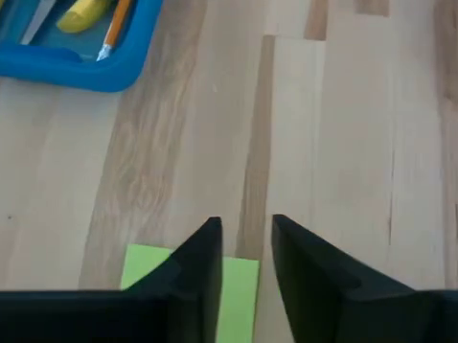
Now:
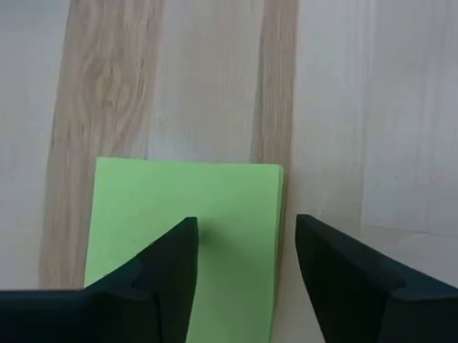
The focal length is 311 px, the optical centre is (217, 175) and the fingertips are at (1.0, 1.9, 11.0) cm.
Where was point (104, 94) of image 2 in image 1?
[134, 196]
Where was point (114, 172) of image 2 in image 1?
[139, 255]
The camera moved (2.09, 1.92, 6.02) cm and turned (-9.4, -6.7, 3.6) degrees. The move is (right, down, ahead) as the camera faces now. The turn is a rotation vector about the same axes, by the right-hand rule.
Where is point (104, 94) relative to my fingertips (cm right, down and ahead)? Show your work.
In image 1: (134, 196)
Lens distortion: small
Without the rotation = (134, 196) rotated by (9.4, 6.7, -3.6) degrees = (172, 149)
Disparity in x = 172 - 104 = 68 px
Pixels from centre = 172 - 217 = -45 px
Depth = (focal length * move right - pixels from centre * move ahead) / disparity = (311 * 2.09 - (-45) * 6.02) / 68 = (649.99 - (-270.9)) / 68 = 920.89 / 68 = 13.5 cm
Right of the camera = (x - centre x) * depth / focal length = (104 - 217) * 13.5 / 311 = -4.9 cm
Down from the camera = (y - centre y) * depth / focal length = (94 - 175) * 13.5 / 311 = -3.5 cm
From the fingertips = (right, down, depth) - fingertips = (-4.9, -3.5, 13.5) - (1.0, 1.9, 11.0) = (-5.9, -5.4, 2.5) cm
Between the fingers? no
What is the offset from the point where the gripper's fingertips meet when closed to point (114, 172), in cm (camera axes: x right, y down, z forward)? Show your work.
In image 1: (139, 255)
Lens distortion: small
Without the rotation = (139, 255) rotated by (9.4, 6.7, -3.6) degrees = (182, 205)
Disparity in x = 182 - 114 = 68 px
Pixels from centre = 182 - 217 = -35 px
Depth = (focal length * move right - pixels from centre * move ahead) / disparity = (311 * 2.09 - (-35) * 6.02) / 68 = (649.99 - (-210.7)) / 68 = 860.69 / 68 = 12.7 cm
Right of the camera = (x - centre x) * depth / focal length = (114 - 217) * 12.7 / 311 = -4.2 cm
Down from the camera = (y - centre y) * depth / focal length = (172 - 175) * 12.7 / 311 = -0.1 cm
From the fingertips = (right, down, depth) - fingertips = (-4.2, -0.1, 12.7) - (1.0, 1.9, 11.0) = (-5.2, -2.0, 1.7) cm
Between the fingers? no
